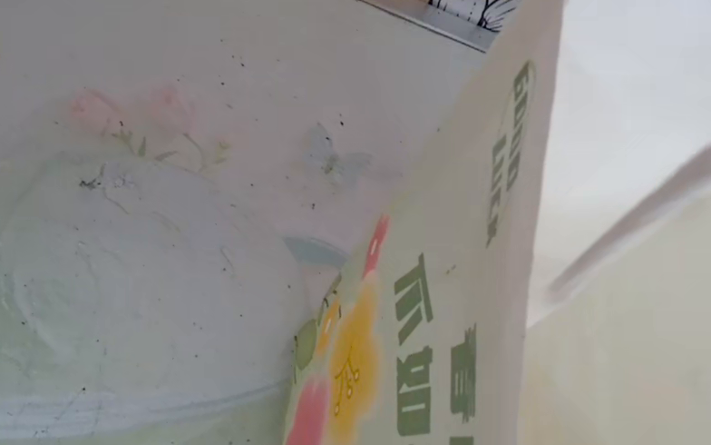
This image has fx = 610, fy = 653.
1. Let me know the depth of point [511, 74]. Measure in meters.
0.120
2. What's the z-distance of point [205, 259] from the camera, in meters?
0.364
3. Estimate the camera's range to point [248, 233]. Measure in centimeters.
37.6
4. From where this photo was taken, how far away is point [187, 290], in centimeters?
35.4
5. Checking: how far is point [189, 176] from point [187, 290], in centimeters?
6.4
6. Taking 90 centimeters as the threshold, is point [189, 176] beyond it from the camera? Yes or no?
No
